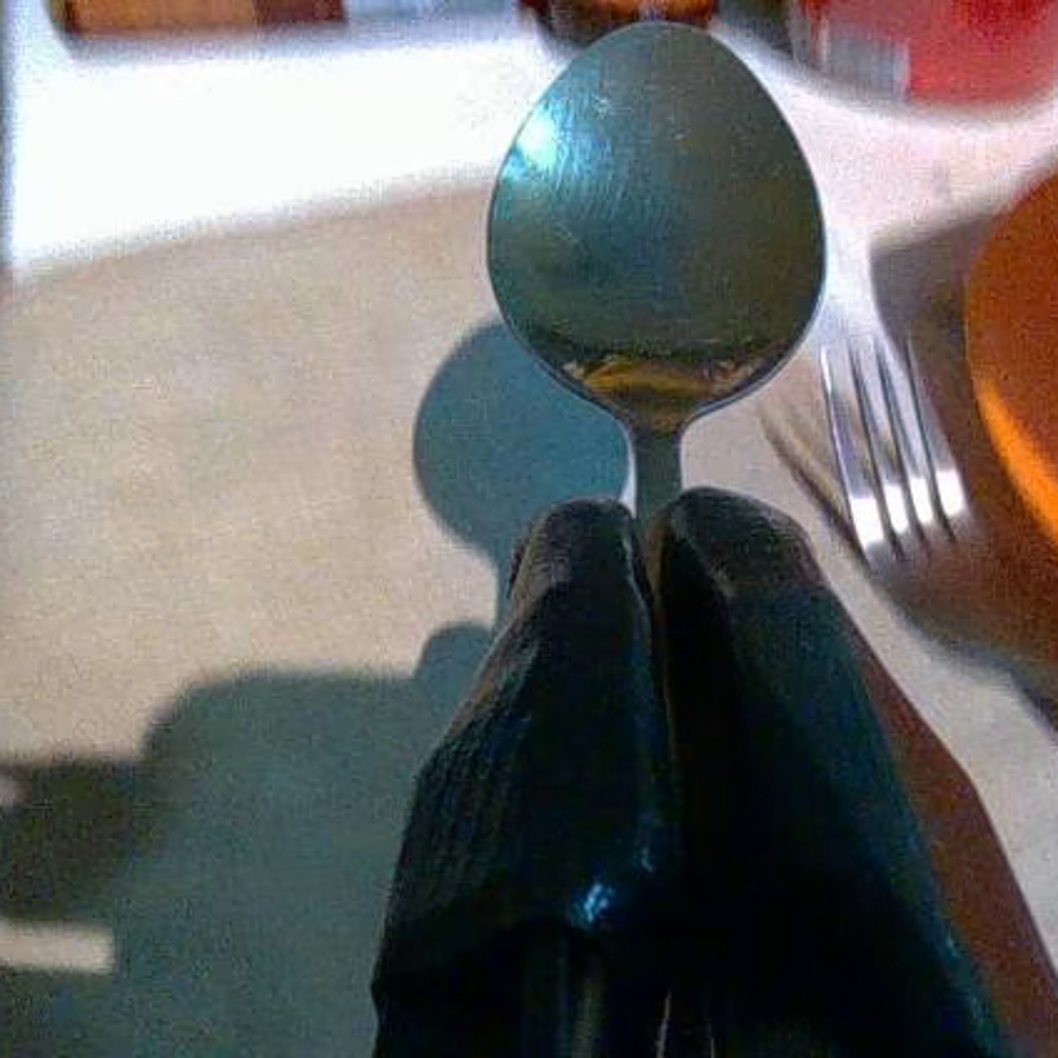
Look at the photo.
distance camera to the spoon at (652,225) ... 13.3 cm
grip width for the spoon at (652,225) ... 4.5 cm
